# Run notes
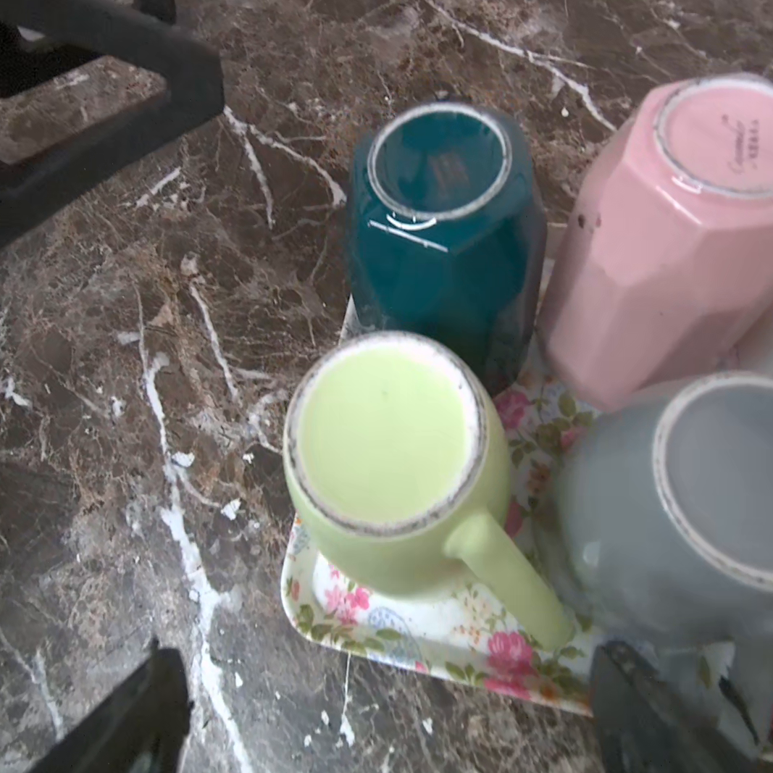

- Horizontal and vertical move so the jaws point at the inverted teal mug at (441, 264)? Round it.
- 2cm right and 5cm up should do it.
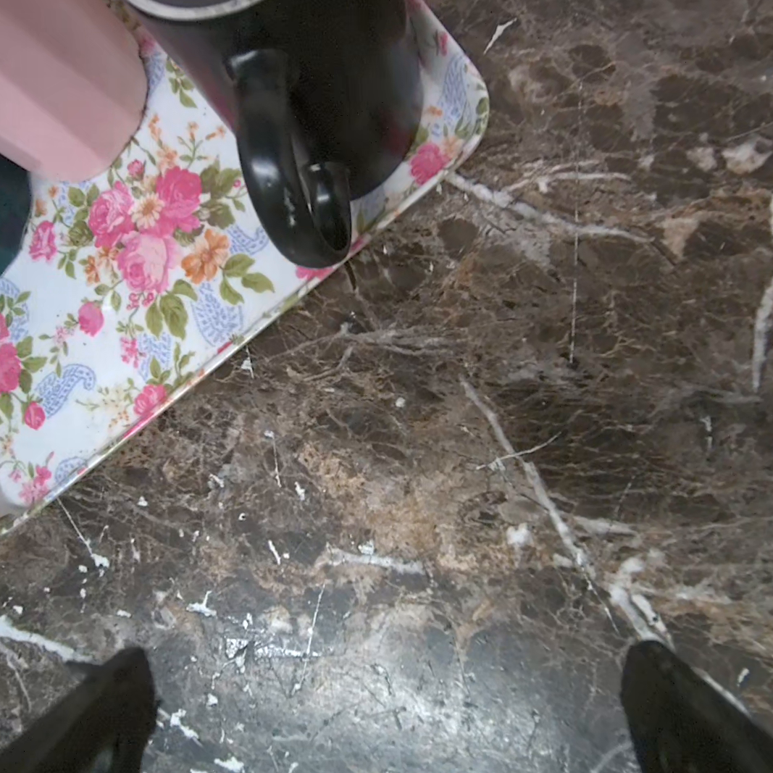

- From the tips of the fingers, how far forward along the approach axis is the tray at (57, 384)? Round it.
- I'd say 16cm.
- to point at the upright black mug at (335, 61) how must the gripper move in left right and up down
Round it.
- 1cm left and 10cm up, roughly.
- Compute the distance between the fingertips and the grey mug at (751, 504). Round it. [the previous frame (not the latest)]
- It's 10cm.
